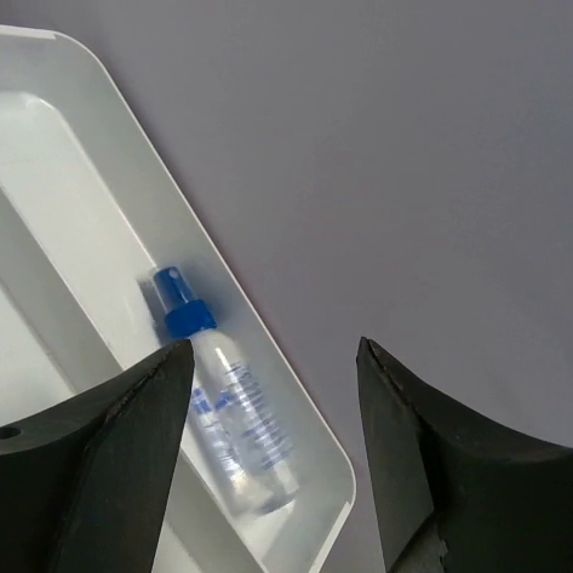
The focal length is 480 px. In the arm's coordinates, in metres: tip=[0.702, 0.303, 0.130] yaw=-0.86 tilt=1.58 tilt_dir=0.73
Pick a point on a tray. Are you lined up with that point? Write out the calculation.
Tray: pixel (15, 158)
Going straight down, the gripper lands at: (114, 435)
Gap right in the picture ≈ -0.084 m
Gap up in the picture ≈ 0.106 m
Picture right, in the arm's axes = (cos(yaw), sin(yaw)) = (cos(-0.86), sin(-0.86)) = (0.652, -0.758)
Picture up, in the arm's axes = (-sin(yaw), cos(yaw)) = (0.758, 0.652)
Move = gap right × picture right + gap up × picture up = -0.084 × (0.652, -0.758) + 0.106 × (0.758, 0.652) = (0.026, 0.133) m
New position = tip + move = (0.702, 0.303) + (0.026, 0.133) = (0.728, 0.436) m
Distance to move = √(0.026² + 0.133²) = 0.136 m
Lined up (within 0.02 m)? 0.136 ≥ 0.02, so no
